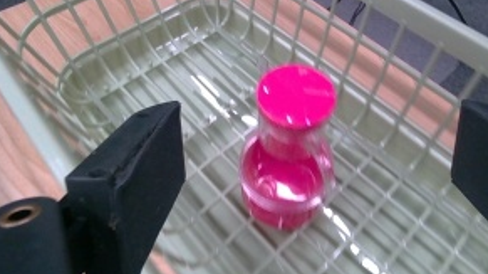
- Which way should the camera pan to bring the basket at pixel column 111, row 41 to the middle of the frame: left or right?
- left
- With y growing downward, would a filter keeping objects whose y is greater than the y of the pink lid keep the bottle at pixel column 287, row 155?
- yes
